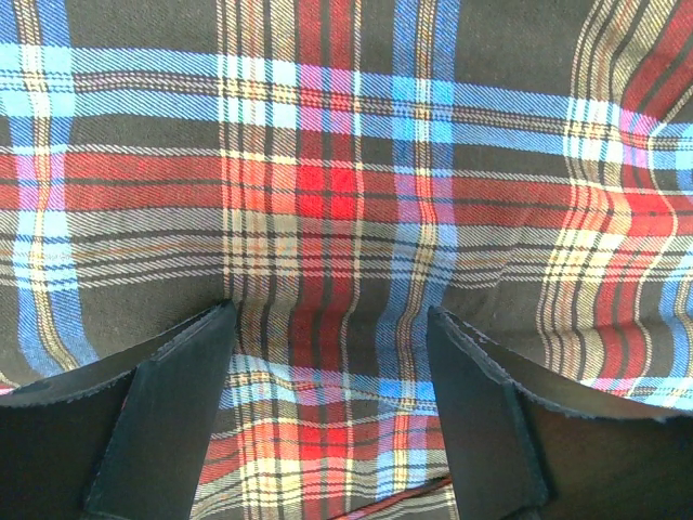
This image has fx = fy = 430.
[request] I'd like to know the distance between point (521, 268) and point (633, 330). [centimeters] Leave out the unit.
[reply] 6.0
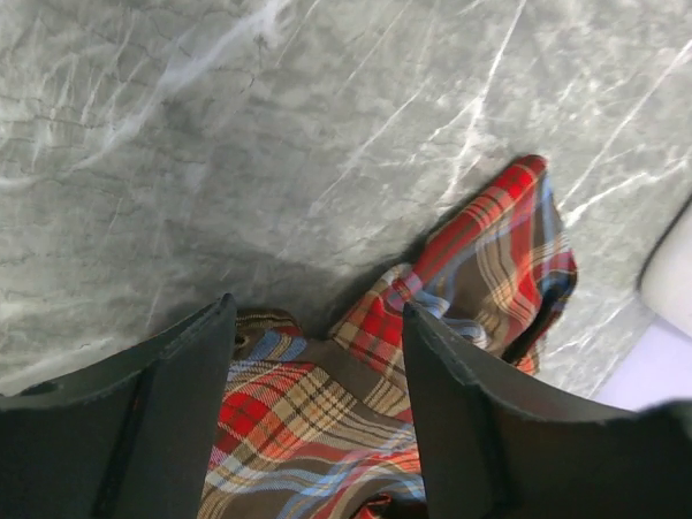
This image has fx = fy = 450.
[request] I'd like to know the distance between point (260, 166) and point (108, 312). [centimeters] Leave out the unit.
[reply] 7.9
